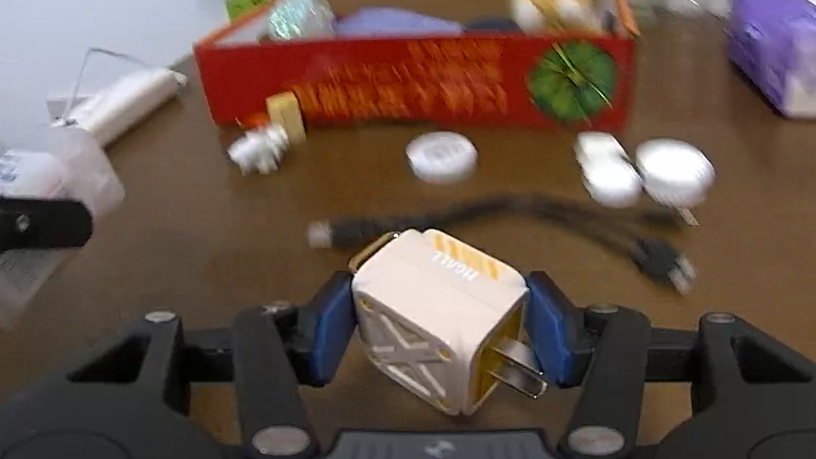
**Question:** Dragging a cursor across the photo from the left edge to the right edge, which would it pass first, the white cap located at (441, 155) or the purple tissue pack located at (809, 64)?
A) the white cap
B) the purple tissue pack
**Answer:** A) the white cap

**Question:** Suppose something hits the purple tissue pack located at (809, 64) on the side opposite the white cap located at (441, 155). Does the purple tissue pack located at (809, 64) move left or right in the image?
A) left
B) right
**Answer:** A) left

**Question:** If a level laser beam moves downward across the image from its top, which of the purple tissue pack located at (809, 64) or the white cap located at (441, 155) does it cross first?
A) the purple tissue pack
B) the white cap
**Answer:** A) the purple tissue pack

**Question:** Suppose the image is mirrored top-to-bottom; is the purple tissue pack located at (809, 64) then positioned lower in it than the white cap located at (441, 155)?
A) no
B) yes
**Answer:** B) yes

